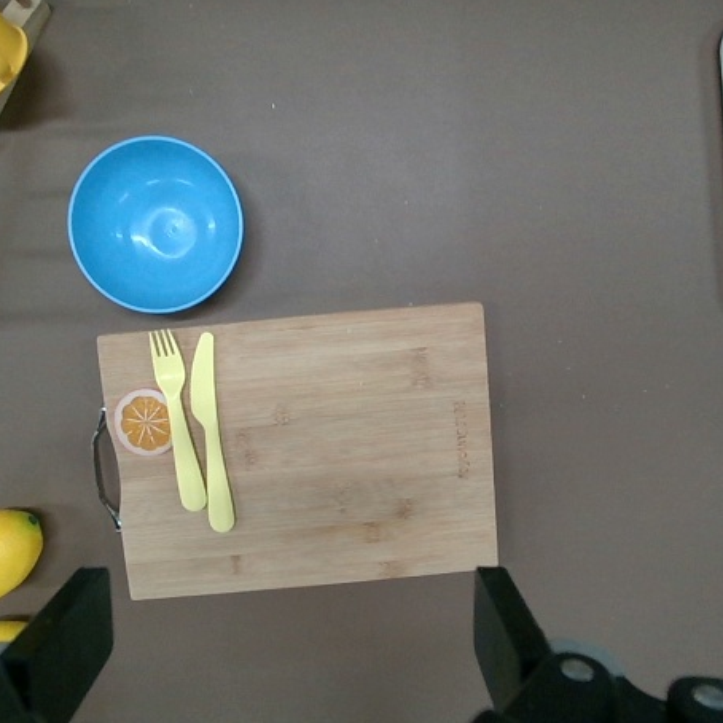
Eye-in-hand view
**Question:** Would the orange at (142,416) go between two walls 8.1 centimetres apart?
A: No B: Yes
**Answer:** B: Yes

